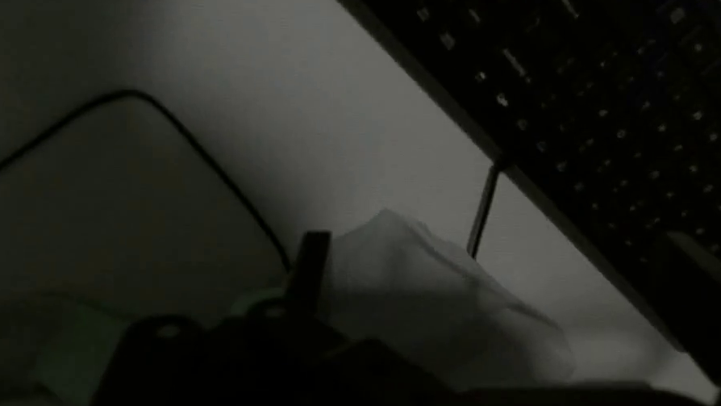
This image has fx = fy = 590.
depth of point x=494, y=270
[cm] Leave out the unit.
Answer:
40.4
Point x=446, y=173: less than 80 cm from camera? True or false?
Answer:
true
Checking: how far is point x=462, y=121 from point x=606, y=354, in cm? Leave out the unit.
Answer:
23.5
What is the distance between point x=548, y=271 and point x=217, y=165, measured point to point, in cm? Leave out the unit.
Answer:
23.3
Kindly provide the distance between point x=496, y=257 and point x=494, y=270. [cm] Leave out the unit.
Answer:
1.1
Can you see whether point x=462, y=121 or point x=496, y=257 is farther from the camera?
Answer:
point x=496, y=257
